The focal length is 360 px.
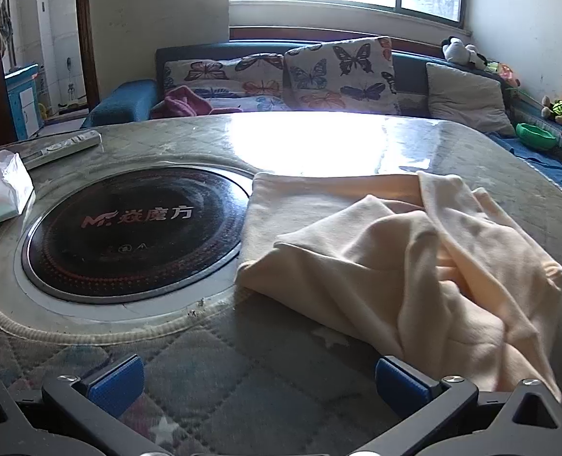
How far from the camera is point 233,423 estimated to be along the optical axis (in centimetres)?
14.8

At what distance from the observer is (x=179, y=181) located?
1.245 ft

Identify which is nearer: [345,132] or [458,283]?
[458,283]

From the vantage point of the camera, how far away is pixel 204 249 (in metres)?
0.27

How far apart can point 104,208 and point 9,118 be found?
2393mm

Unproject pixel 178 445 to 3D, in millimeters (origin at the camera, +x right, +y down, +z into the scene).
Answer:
(-46, 98, 137)

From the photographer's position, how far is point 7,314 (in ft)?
0.64

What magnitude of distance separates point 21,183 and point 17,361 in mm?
251

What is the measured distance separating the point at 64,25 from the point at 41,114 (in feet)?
3.66

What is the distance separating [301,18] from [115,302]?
2.63 metres

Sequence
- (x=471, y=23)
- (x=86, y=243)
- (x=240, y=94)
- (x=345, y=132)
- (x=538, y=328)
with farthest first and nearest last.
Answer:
(x=471, y=23), (x=240, y=94), (x=345, y=132), (x=86, y=243), (x=538, y=328)

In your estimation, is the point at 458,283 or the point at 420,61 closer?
the point at 458,283

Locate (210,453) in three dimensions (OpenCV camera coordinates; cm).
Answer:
(-3.1, 10.0, 13.5)

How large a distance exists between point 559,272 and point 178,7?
2.05 meters

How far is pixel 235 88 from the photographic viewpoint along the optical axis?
1.70 m

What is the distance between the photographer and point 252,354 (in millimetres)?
184

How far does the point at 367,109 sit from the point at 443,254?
5.842ft

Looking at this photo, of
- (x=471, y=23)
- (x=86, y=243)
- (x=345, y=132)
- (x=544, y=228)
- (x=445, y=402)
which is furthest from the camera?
(x=471, y=23)

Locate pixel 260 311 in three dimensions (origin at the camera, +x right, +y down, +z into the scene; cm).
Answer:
(-1.2, 5.0, 21.2)

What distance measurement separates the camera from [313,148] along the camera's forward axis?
472mm

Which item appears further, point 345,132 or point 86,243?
point 345,132

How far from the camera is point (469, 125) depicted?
184.7 centimetres

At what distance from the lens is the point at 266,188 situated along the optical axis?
1.111 feet
